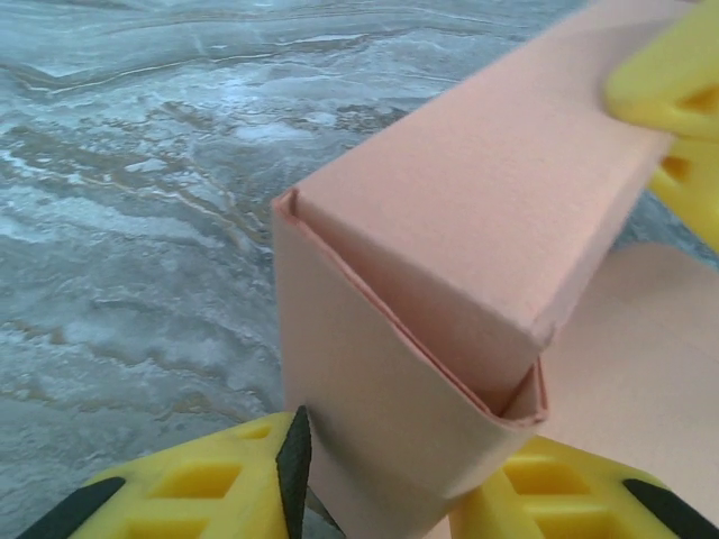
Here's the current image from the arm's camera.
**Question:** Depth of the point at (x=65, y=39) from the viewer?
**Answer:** 24.4 centimeters

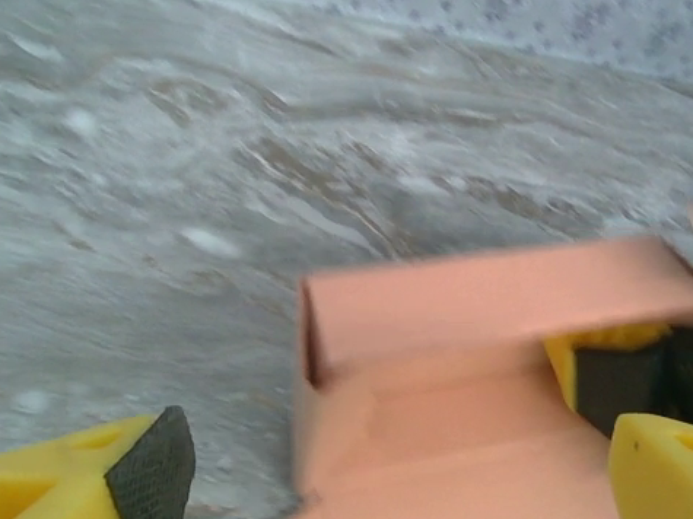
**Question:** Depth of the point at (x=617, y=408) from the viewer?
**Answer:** 23.6 centimeters

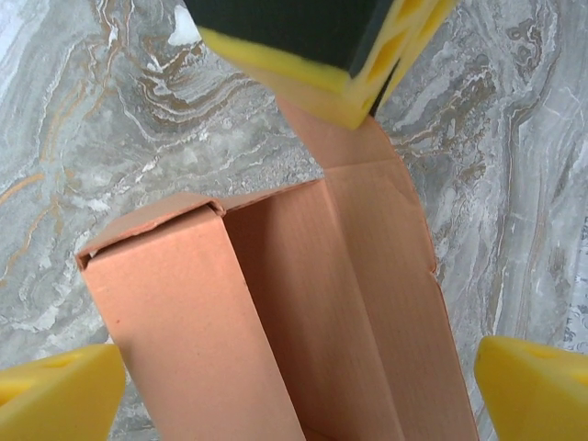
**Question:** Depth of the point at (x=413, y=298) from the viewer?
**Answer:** 10.5 centimeters

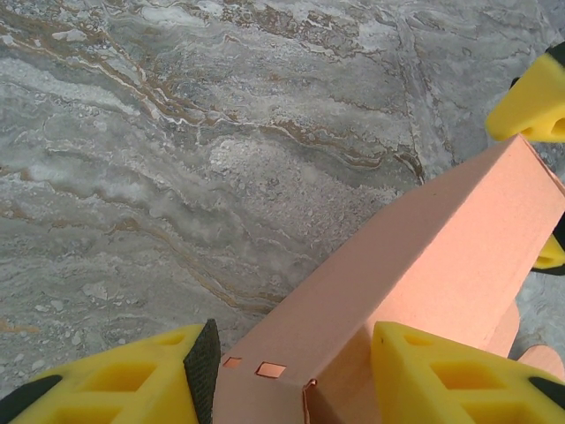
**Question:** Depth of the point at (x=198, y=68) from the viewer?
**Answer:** 21.9 centimeters

